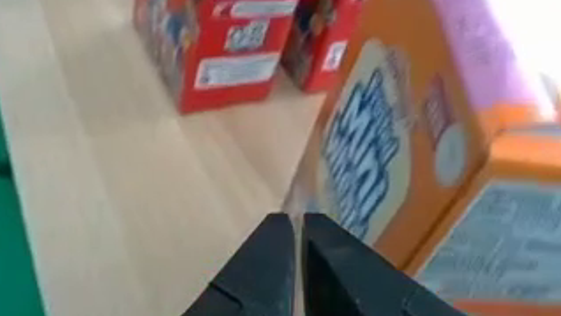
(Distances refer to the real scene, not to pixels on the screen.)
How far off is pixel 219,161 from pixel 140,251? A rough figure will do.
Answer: 5 centimetres
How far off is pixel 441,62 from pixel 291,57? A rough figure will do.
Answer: 18 centimetres
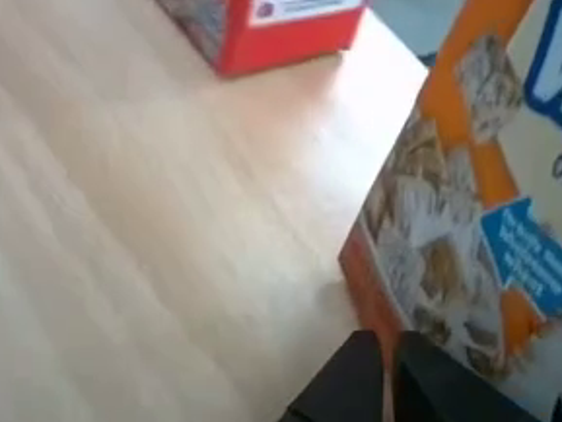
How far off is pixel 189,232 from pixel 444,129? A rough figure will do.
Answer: 6 centimetres
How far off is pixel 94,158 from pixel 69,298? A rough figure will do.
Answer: 4 centimetres
